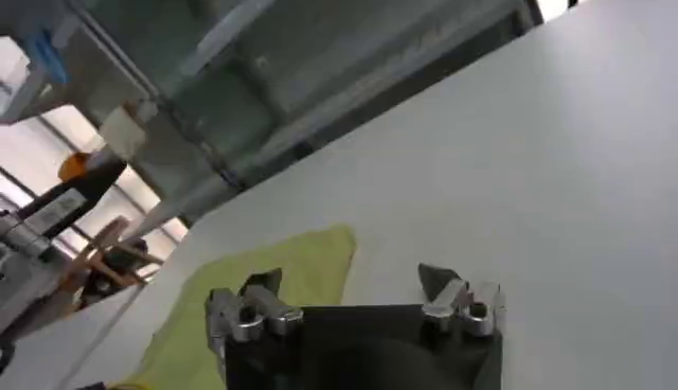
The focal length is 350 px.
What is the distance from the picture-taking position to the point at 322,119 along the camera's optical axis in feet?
3.55

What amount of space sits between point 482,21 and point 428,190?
2.354 ft

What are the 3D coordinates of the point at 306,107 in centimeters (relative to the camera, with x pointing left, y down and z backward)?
(13.8, -35.4, -131.8)

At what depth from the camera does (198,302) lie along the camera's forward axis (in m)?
0.42

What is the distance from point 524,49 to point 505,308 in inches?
13.47

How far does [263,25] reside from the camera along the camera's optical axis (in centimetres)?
130.5

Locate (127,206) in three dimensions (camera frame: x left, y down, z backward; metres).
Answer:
(1.534, 0.029, -2.477)

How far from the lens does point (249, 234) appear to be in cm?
51.1

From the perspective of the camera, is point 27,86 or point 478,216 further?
point 27,86

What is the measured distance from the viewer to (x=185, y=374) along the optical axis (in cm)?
32.6

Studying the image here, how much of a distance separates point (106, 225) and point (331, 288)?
2904 millimetres

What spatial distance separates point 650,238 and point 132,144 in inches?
58.65

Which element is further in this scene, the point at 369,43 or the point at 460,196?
the point at 369,43

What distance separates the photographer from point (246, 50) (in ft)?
4.52

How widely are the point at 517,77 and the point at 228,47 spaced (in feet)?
4.12

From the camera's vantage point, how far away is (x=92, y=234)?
2.73m

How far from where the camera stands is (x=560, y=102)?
0.29 metres

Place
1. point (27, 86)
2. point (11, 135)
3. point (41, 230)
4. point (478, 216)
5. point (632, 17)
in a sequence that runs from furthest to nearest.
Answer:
1. point (11, 135)
2. point (27, 86)
3. point (632, 17)
4. point (478, 216)
5. point (41, 230)

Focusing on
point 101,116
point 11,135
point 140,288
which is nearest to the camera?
point 140,288

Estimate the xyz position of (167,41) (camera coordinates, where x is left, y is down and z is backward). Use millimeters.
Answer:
(569, -519, -1128)

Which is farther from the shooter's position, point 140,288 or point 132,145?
point 132,145

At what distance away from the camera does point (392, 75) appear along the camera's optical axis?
0.96m

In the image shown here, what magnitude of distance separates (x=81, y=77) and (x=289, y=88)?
103.8cm
